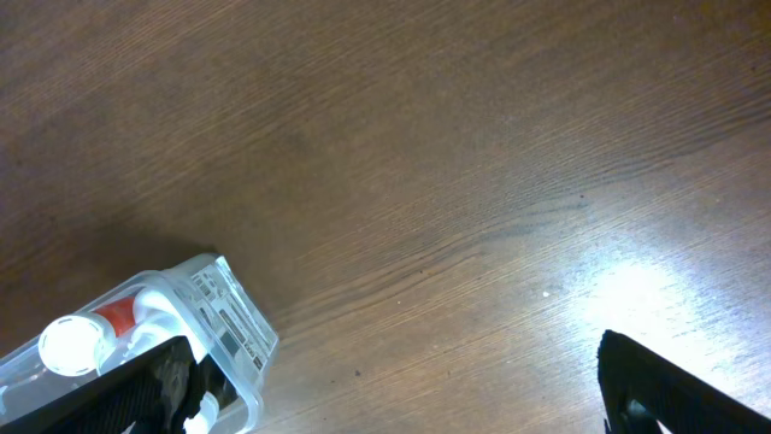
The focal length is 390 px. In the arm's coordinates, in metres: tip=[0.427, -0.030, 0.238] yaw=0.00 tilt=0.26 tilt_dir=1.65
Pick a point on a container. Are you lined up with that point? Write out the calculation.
Container: at (223, 324)
Spot straight below the gripper: (389, 207)
Error right in the image ~ -0.117 m
Error up in the image ~ -0.075 m
Image right, in the arm's axes = (cos(yaw), sin(yaw)) = (cos(0.00), sin(0.00)) = (1.000, 0.000)
Image up, in the arm's axes = (-sin(yaw), cos(yaw)) = (0.000, 1.000)
Move = error right * image right + error up * image up = -0.117 * (1.000, 0.000) + (-0.075) * (0.000, 1.000) = (-0.117, -0.075) m
Goal = tip + move = (0.427, -0.030) + (-0.117, -0.075) = (0.310, -0.105) m
Distance to move = sqrt((-0.117)**2 + (-0.075)**2) = 0.139 m
Lined up (within 0.02 m)? 0.139 >= 0.02, so no
